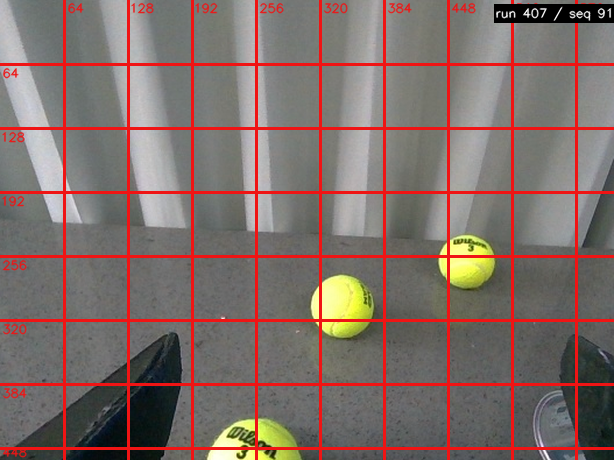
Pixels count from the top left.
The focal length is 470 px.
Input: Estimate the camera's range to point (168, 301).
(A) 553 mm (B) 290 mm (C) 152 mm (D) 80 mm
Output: A
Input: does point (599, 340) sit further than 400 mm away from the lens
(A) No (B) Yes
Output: B
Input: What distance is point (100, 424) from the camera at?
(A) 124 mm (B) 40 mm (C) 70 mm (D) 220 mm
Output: C
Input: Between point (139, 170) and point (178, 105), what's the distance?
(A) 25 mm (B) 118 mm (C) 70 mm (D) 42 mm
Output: B
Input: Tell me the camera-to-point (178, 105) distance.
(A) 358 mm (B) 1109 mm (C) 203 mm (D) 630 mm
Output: D
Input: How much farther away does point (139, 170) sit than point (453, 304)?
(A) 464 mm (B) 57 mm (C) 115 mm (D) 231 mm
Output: C
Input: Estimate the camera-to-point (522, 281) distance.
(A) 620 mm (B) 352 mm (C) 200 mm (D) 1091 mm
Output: A
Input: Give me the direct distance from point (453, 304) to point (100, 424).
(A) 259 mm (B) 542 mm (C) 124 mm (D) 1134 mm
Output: B
